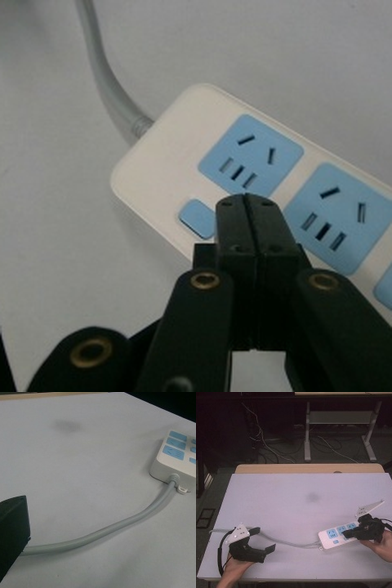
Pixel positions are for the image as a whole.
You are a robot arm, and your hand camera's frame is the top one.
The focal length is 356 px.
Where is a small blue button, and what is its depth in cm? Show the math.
Location: (198, 219)
Opposite edges: (192, 229), (208, 208)
Size in pixels = sqrt((208 - 192)^2 + (229 - 208)^2) = 26 px
Real size: about 1.1 cm
Depth = focal length * real size / size in pixels = 356 * 1.1 / 26 = 15.1 cm
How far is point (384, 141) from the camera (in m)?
0.171
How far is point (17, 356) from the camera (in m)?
0.173
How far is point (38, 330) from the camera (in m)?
0.176
